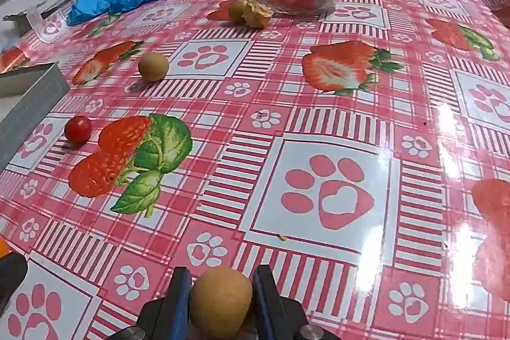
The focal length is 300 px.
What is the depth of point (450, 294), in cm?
10.3
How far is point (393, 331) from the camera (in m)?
0.10
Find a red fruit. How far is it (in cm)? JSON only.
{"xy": [94, 175], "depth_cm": 19.4}
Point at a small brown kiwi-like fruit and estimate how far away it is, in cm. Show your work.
Pixel: (220, 296)
Opposite edges: (191, 291), (247, 312)
Apparent size = √((247 - 191)² + (312 - 291)²) = 60 px
Physical size ≈ 2.1 cm
Distance from the camera = focal length × physical size / apparent size = 300 × 2.1 / 60 = 10.5 cm
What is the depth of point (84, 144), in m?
0.22
